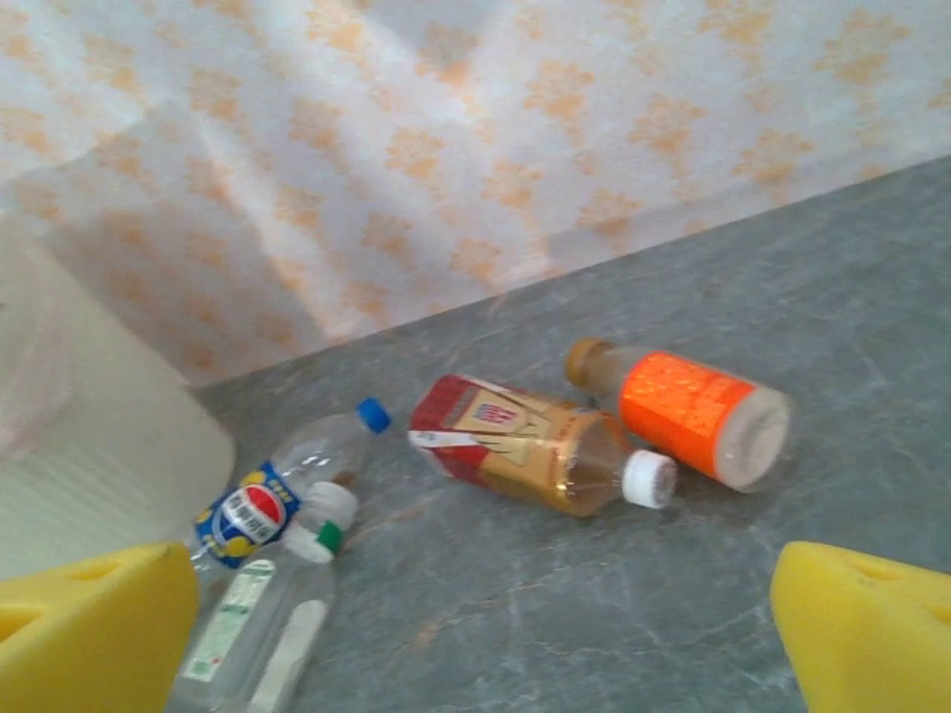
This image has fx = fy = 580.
Query: To crop this photo so the red-label bottle near column 513, row 446 is cut out but the Pepsi bottle near column 283, row 498 stays in, which side should be trimmed: left or right?
Result: right
Query: To slide the orange-label bottle near column 691, row 416 away from the red-label bottle near column 513, row 446, which way should I push it, right or left, from the camera's view?
Result: right
Query: To push the orange-label bottle near column 691, row 416 closer to the Pepsi bottle near column 283, row 498, which way in the camera image should the gripper shove it, left or right?
Result: left
